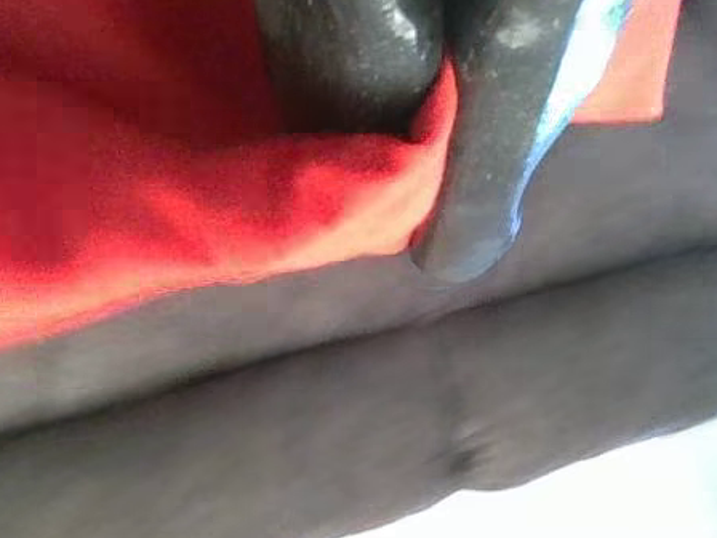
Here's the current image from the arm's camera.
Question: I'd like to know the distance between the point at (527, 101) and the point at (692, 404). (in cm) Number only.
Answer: 90

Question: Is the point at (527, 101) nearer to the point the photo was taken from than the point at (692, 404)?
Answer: yes

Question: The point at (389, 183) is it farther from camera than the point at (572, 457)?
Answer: no

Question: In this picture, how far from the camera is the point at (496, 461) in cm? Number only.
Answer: 77

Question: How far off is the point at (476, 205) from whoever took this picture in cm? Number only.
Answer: 7

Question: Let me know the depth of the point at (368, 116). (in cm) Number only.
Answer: 6

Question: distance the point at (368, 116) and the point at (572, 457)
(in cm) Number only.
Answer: 82

